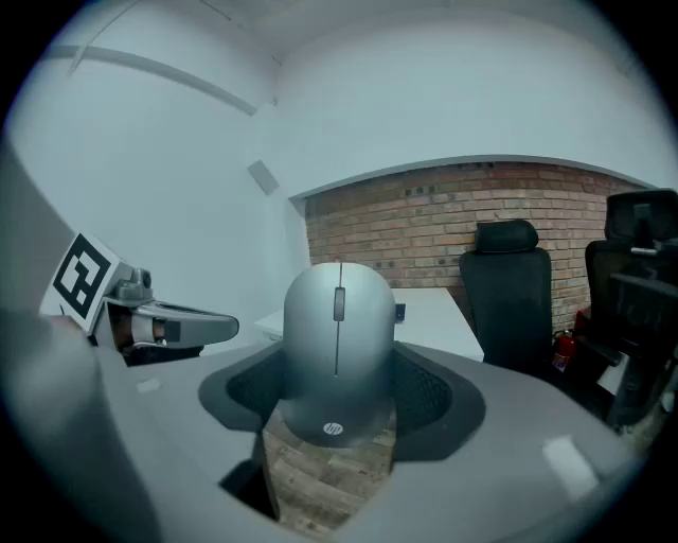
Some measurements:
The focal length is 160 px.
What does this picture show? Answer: A gripper is holding a grey HP computer mouse in a room with a white table and black office chairs.
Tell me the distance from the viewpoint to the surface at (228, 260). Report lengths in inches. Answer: 31.0 inches
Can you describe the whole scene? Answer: A grey computer mouse is held between the jaws of a gripper in the foreground, with a wood-look floor visible below. Behind it are a white table, black chairs with headrests and a brick wall section beneath a white upper wall. On the left, there is another gripper-like device with a black-and-white square marker.
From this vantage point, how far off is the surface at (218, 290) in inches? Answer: 28.7 inches
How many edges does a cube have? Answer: Twelve
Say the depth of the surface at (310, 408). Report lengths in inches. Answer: 2.8 inches
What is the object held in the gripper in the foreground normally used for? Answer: Moving a cursor on a computer screen
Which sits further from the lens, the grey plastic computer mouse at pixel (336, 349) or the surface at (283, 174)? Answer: the surface at (283, 174)
